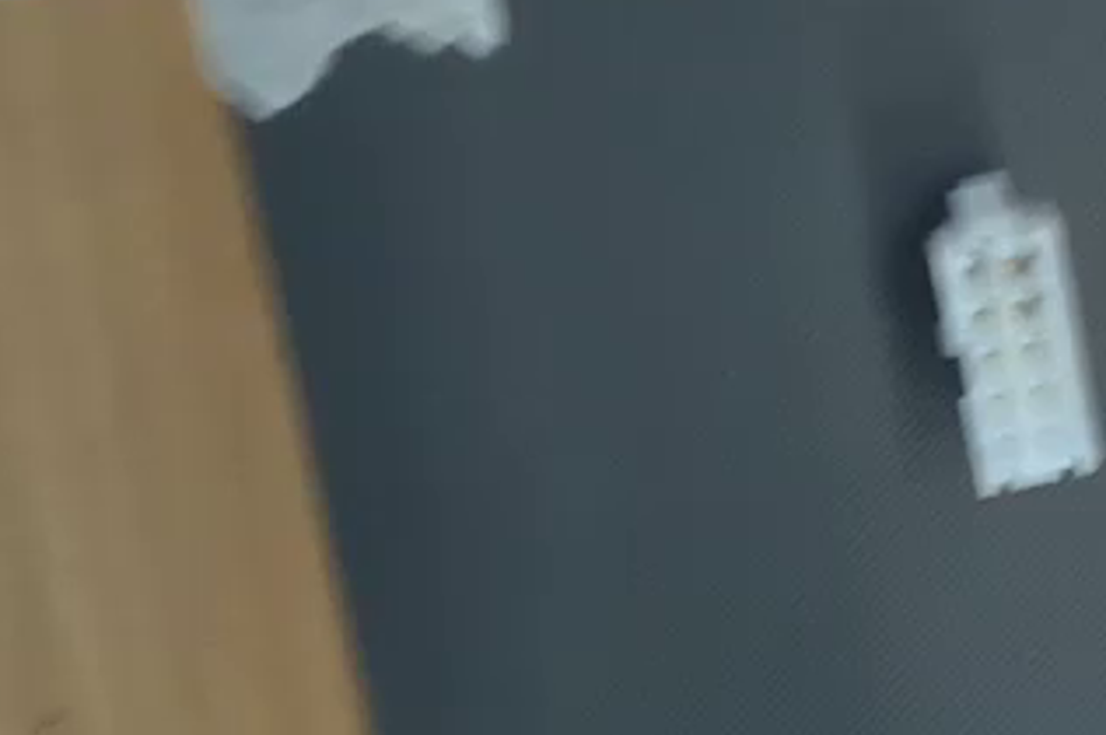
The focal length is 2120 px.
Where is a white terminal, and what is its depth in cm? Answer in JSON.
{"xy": [1009, 390], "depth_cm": 20.7}
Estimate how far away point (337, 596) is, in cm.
23.5
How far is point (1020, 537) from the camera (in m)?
0.234
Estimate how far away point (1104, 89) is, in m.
0.221
